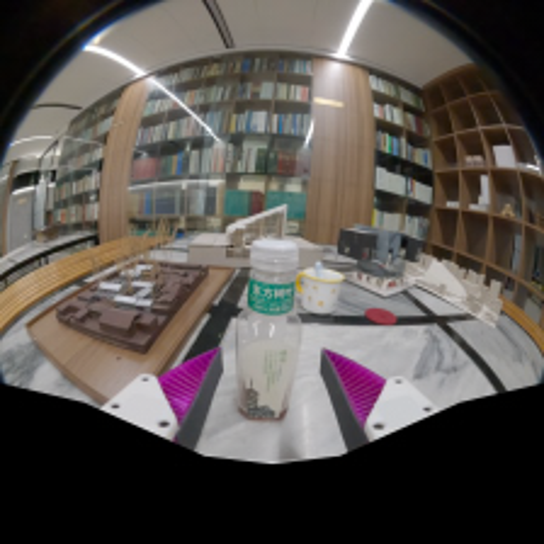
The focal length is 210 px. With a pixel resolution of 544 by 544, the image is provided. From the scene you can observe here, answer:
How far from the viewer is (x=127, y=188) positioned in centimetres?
219.4

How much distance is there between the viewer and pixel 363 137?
1.914 meters

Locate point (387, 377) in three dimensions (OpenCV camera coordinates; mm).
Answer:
(190, 175, 280)

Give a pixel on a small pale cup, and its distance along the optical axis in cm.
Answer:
[321,290], 46.8 cm

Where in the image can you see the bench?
(523,321)

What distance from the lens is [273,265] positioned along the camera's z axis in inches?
6.56

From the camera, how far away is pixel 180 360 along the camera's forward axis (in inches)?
11.70

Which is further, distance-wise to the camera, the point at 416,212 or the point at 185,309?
the point at 416,212

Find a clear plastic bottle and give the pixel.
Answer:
[268,329]

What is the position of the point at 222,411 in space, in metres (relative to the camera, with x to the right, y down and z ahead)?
(-0.063, 0.175, 0.217)

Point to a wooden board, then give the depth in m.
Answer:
[120, 370], 0.228 m

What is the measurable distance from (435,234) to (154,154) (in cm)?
378.9

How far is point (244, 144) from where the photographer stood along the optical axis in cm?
204.0

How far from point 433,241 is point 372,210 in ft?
3.322

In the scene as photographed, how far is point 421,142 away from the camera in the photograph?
197.7cm

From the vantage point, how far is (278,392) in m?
0.190

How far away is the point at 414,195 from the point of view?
6.787 feet

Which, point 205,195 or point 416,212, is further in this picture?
point 416,212

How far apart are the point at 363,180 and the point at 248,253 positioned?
6.302 feet

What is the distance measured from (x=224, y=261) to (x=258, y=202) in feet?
5.225

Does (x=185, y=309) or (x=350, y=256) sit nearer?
(x=185, y=309)
